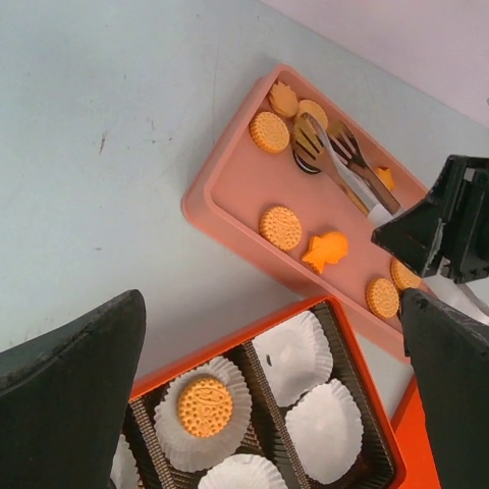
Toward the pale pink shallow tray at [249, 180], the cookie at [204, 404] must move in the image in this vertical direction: up.
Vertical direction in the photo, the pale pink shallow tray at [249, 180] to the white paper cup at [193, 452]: down.
